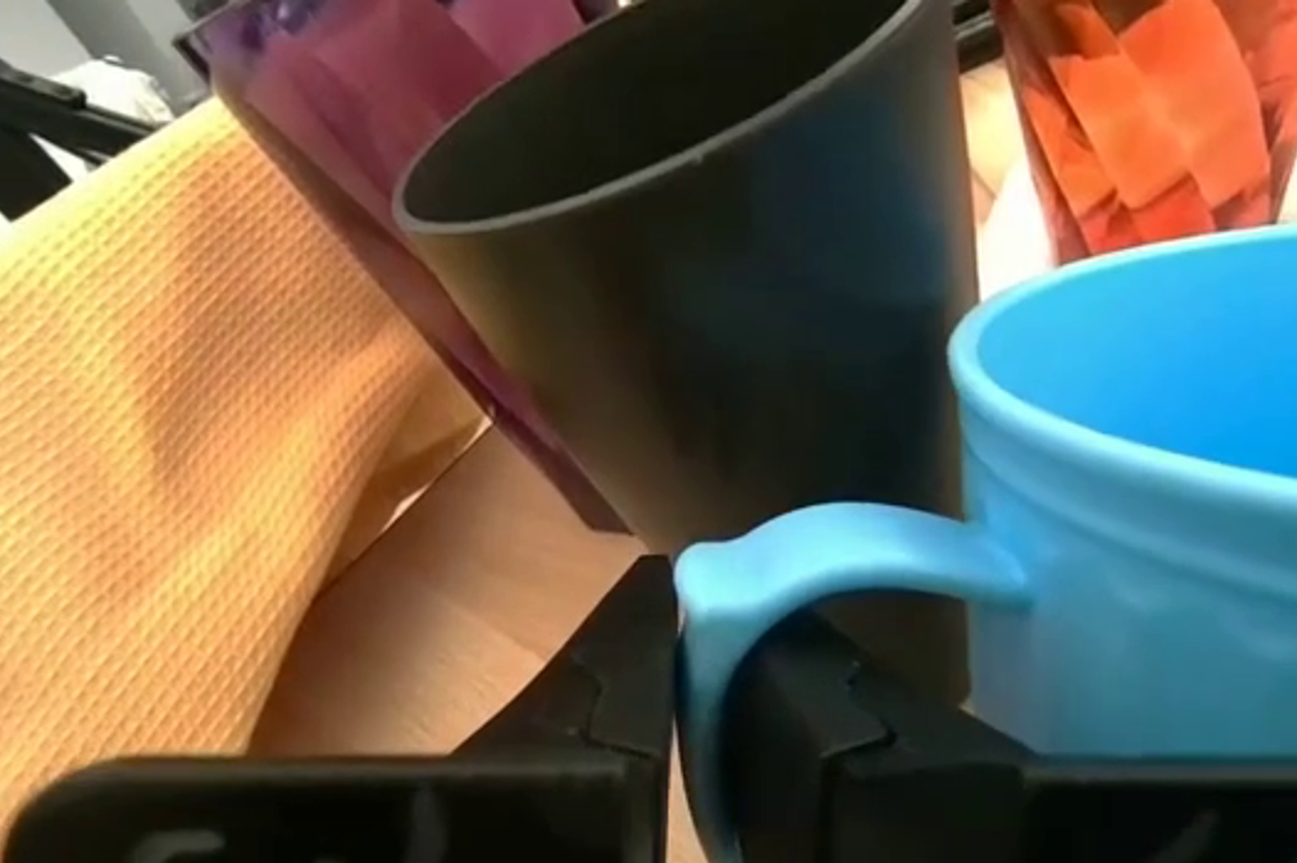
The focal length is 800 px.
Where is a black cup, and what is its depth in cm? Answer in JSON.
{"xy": [686, 220], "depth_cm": 8.9}
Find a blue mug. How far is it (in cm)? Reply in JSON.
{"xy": [1179, 556], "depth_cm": 6.5}
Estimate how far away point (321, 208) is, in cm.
17.9
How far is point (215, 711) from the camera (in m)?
0.19
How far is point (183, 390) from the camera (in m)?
0.21
